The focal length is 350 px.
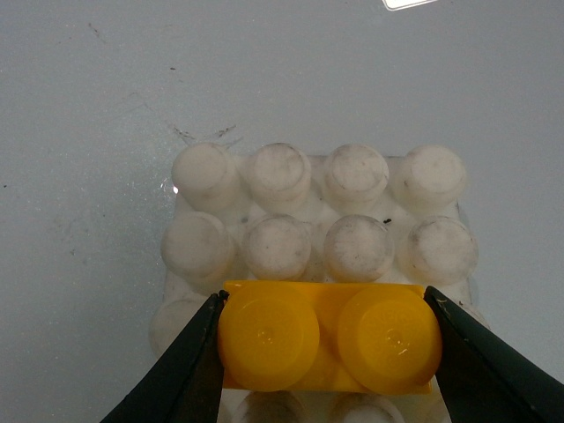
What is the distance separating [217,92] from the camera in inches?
7.47

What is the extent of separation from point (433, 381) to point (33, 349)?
0.158 metres

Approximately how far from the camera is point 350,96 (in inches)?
7.32

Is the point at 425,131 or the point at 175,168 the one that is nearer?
the point at 175,168

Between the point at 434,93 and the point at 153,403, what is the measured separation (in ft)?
0.616

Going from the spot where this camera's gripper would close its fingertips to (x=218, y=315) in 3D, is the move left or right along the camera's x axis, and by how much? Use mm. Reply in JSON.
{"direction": "left", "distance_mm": 25}

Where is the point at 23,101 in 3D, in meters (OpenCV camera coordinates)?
(-0.143, -0.063, 0.192)

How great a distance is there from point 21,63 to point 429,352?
251mm

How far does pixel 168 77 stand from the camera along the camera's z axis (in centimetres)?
19.5

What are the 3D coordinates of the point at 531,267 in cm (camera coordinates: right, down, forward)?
(11.1, 2.3, 15.4)

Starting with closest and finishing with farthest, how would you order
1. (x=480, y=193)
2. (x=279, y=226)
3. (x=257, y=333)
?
(x=257, y=333) → (x=279, y=226) → (x=480, y=193)

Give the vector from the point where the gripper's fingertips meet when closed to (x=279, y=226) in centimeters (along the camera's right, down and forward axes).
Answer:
(-1.0, -1.7, 3.0)

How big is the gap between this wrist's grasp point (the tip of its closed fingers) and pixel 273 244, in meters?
0.032

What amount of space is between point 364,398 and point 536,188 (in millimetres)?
135

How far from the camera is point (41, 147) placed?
18.2 centimetres

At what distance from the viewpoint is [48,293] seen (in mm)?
157

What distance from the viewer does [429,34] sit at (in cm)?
19.9

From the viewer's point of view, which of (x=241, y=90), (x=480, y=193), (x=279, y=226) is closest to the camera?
(x=279, y=226)

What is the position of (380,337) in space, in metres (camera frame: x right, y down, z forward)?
(0.023, 0.028, 0.082)

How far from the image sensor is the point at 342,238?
128 mm

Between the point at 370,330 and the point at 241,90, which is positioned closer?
the point at 370,330

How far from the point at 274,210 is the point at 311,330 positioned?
6.4 cm

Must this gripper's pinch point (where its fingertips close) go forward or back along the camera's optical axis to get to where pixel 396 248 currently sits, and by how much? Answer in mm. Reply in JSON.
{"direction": "forward", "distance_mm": 31}

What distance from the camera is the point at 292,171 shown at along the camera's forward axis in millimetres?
140

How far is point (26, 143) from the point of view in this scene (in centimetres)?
18.3

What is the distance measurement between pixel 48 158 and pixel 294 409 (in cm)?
17.0

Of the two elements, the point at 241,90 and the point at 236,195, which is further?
the point at 241,90
